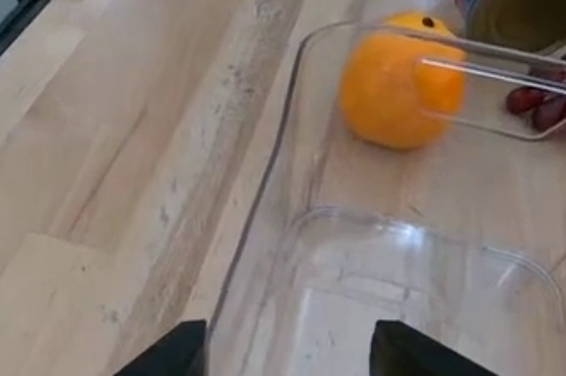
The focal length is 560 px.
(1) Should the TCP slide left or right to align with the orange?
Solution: right
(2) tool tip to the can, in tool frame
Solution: 17.9 cm right; 7.1 cm up; 29.0 cm forward
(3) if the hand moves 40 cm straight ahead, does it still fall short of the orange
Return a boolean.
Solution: false
